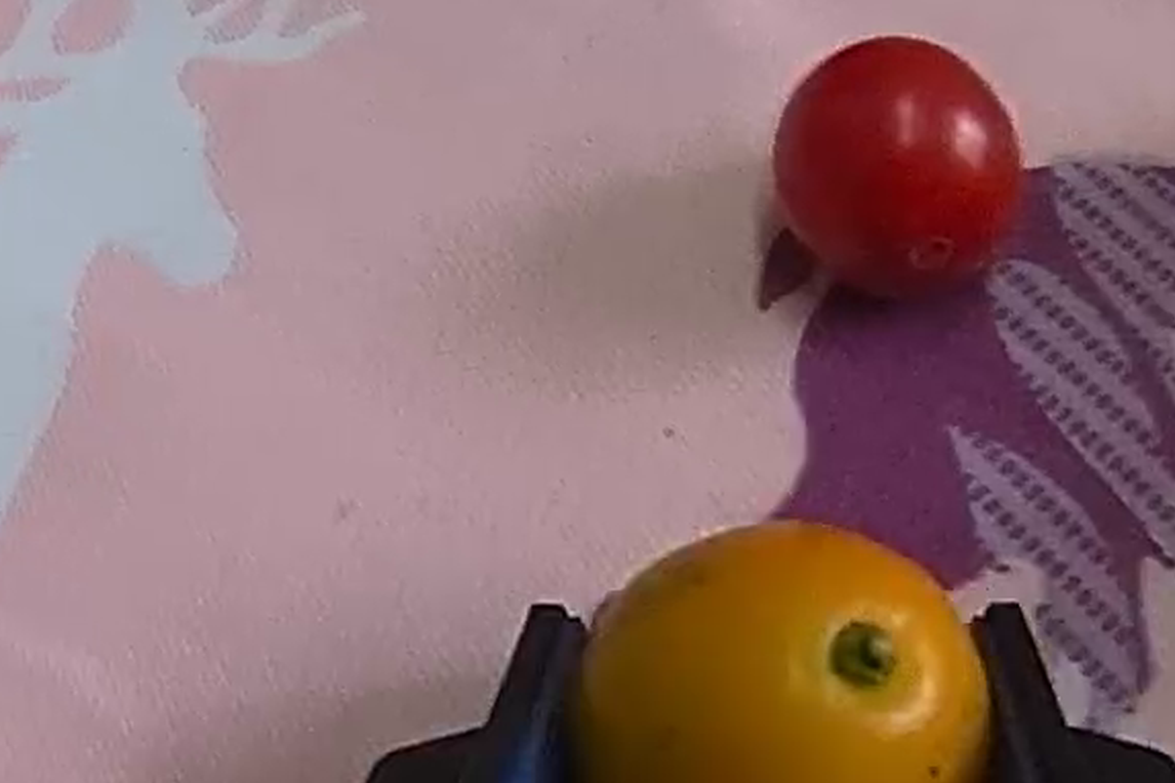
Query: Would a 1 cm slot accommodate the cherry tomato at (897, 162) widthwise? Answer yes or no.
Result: No
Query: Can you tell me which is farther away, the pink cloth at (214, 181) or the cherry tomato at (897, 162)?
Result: pink cloth
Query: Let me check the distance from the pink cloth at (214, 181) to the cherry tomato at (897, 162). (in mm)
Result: 96
